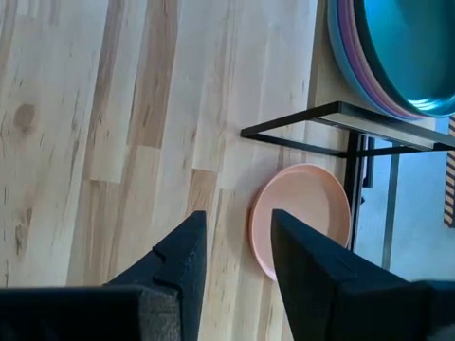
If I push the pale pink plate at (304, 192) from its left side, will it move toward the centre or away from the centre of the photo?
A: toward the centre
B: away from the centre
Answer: B
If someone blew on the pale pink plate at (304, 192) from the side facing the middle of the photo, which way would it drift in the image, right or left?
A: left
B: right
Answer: B
